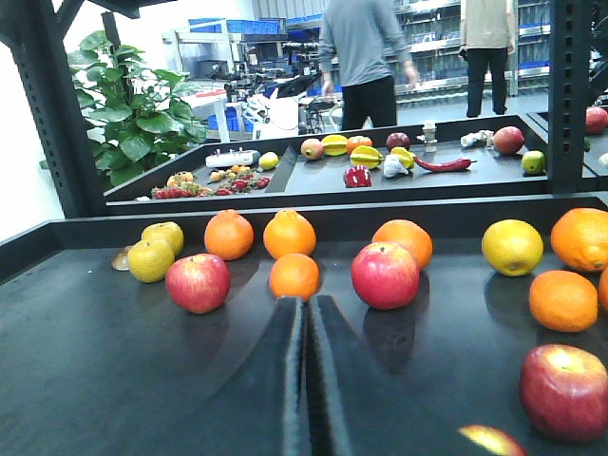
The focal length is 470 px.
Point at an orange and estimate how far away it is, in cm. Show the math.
Position in the image: (562, 296)
Opposite edges: (563, 271), (563, 331)
Apparent size = 331 - 271 = 60 px
Physical size ≈ 7.0 cm
Distance from the camera = focal length · physical size / apparent size = 470 · 7.0 / 60 = 54.8 cm
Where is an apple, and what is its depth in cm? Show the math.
Position in the image: (197, 280)
Opposite edges: (165, 283), (230, 283)
Apparent size = 230 - 165 = 65 px
Physical size ≈ 9.6 cm
Distance from the camera = focal length · physical size / apparent size = 470 · 9.6 / 65 = 69.4 cm
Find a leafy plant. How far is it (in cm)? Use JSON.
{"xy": [140, 123], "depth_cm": 237.5}
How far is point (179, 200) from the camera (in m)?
1.12
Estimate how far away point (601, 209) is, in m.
0.77
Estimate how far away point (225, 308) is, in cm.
73.6
